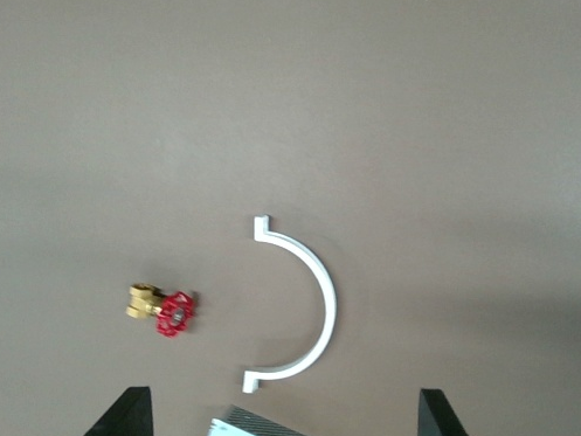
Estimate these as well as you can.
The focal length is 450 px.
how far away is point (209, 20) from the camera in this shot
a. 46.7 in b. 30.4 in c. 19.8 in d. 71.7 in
c
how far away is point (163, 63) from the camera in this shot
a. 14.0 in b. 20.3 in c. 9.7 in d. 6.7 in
b
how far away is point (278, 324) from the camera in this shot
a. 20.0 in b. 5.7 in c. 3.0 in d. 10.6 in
a
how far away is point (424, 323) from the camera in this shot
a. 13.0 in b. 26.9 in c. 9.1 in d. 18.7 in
d
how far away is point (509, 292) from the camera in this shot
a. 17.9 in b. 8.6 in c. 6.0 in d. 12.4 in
a
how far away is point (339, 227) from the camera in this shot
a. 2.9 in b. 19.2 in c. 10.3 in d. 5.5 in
b
